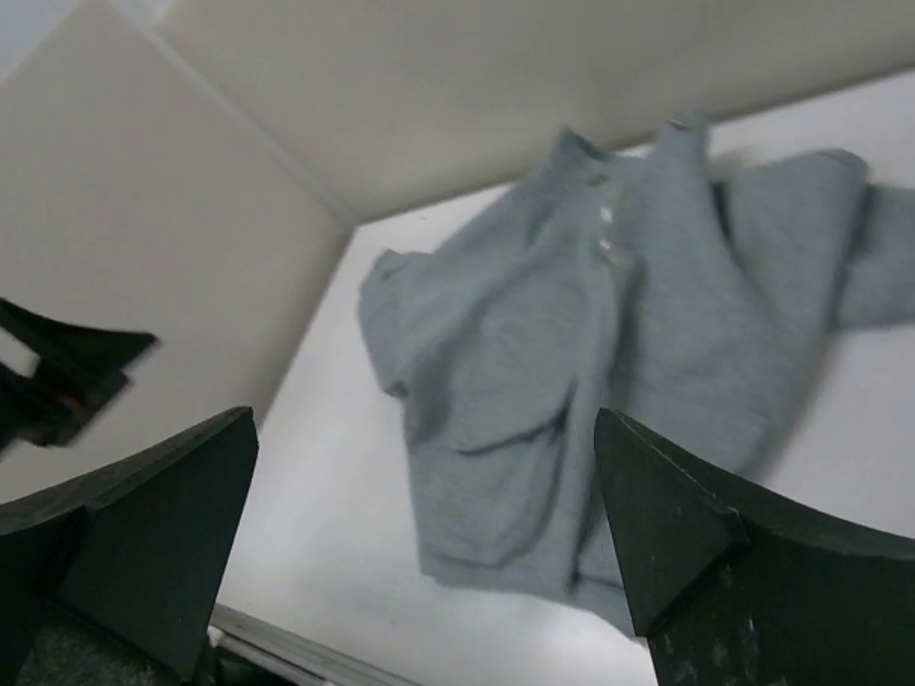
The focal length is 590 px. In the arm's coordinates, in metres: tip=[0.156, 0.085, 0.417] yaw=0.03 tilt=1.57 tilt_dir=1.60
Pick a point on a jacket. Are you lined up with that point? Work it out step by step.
Jacket: at (599, 367)
Going straight down, the gripper lands at: (774, 682)
Offset right in the image: about -0.064 m
Offset up in the image: about 0.272 m
Image right, in the arm's axes = (cos(yaw), sin(yaw)) = (cos(0.03), sin(0.03)) = (1.000, 0.030)
Image up, in the arm's axes = (-sin(yaw), cos(yaw)) = (-0.030, 1.000)
Move = offset right * image right + offset up * image up = -0.064 * (1.000, 0.030) + 0.272 * (-0.030, 1.000) = (-0.072, 0.270) m
Target = tip + move = (0.156, 0.085) + (-0.072, 0.270) = (0.084, 0.355) m
Length of the move = sqrt((-0.072)^2 + 0.270^2) = 0.279 m
Lined up (within 0.02 m)? 0.279 >= 0.02, so no
